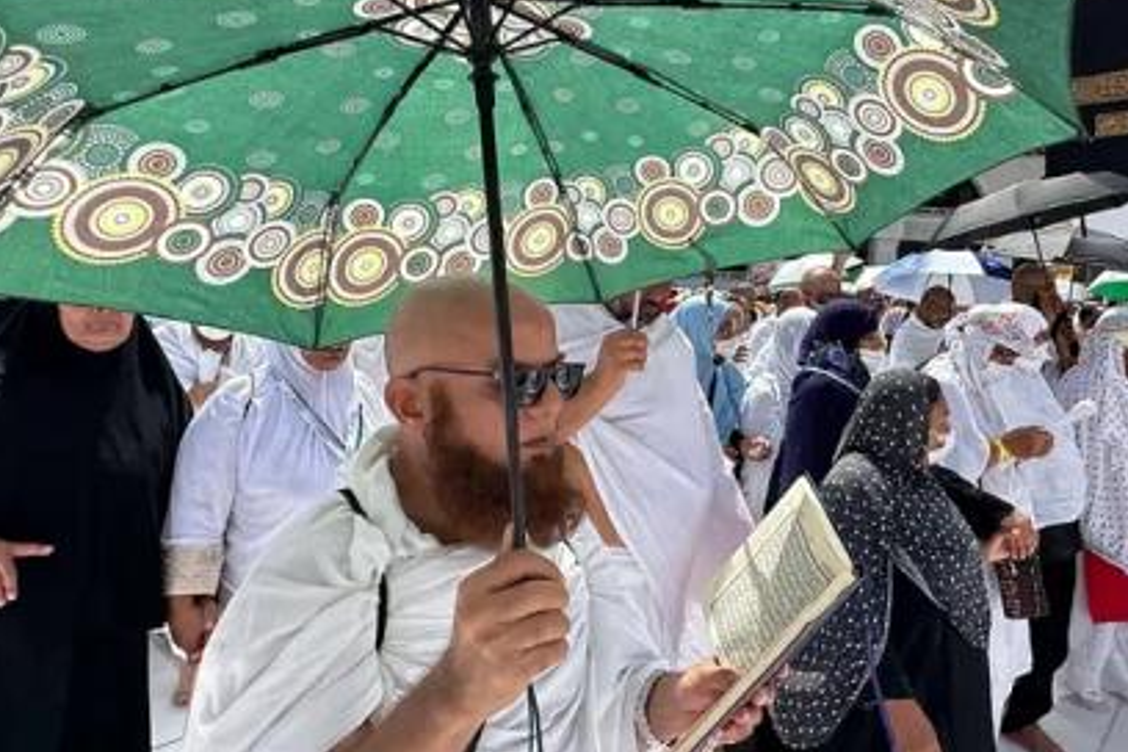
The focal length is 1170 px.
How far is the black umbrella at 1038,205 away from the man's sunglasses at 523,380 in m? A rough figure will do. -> I'd say 3.8m.
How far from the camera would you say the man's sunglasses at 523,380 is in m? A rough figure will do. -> That's 1.2m.
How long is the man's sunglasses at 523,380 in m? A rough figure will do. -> Roughly 0.2m at its longest.
